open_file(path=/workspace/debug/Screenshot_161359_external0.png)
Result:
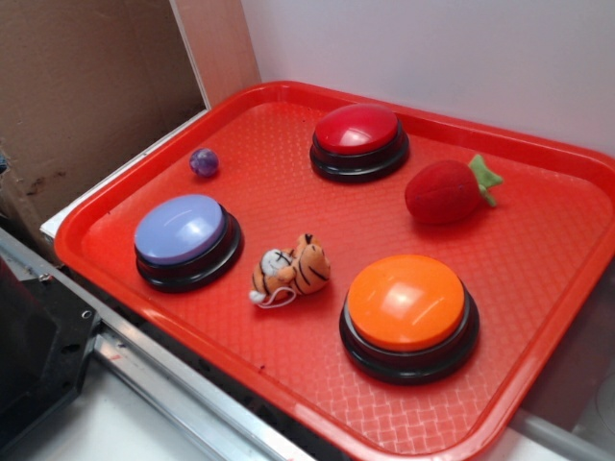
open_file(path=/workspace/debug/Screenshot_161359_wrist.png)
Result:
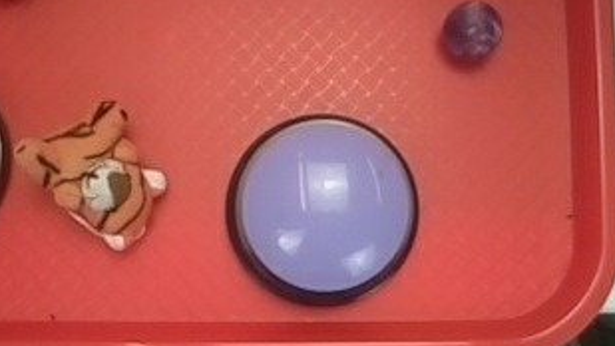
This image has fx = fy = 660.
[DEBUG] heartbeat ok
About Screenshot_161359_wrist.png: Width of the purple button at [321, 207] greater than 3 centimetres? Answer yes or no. Yes
